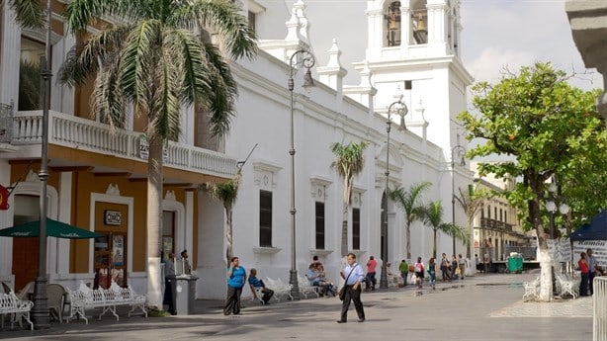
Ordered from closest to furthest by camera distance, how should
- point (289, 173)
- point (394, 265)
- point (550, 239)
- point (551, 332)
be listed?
point (551, 332), point (550, 239), point (289, 173), point (394, 265)

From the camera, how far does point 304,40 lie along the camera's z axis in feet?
124

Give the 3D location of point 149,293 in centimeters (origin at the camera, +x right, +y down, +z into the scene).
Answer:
(-386, 308, 2181)

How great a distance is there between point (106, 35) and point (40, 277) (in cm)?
630

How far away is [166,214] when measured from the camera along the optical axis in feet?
91.6

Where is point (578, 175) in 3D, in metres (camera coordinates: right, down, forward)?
(8.65, 0.16, 27.30)

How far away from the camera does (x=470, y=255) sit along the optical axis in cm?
6481

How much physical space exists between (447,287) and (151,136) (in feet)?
81.7

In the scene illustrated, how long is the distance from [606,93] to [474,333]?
12.1m

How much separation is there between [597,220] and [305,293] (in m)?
10.9

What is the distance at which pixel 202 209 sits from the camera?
97.5ft

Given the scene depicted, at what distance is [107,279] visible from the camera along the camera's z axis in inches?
949

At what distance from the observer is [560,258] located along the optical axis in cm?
3173

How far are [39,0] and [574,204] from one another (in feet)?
103

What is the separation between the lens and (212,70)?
21.1 metres

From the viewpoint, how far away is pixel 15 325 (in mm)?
17938

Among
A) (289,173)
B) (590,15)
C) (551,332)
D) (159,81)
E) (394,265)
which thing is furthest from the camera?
(394,265)

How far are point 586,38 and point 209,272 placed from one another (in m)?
25.2

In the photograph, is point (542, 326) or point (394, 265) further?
point (394, 265)

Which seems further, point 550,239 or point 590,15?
point 550,239

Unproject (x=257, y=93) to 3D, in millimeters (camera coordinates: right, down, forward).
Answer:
(-1733, -2908, 32750)

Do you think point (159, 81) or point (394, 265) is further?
point (394, 265)

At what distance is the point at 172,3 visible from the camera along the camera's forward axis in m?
21.9
